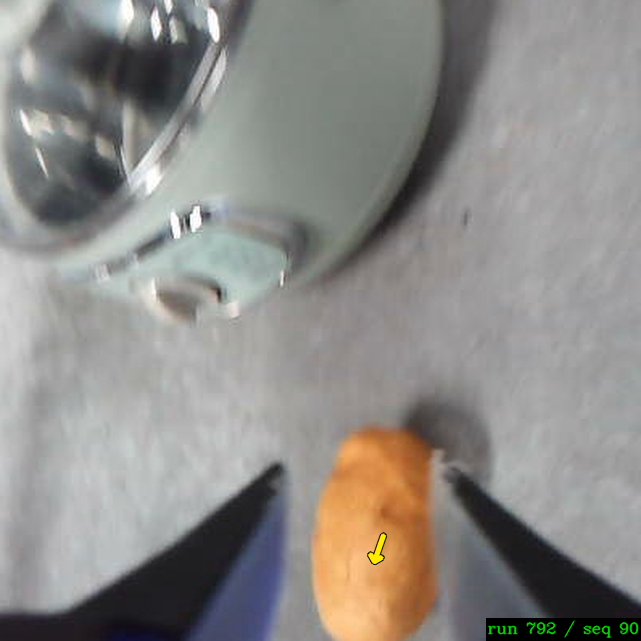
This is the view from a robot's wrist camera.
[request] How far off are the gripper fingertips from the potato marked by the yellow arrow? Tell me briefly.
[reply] 180 mm in a straight line.
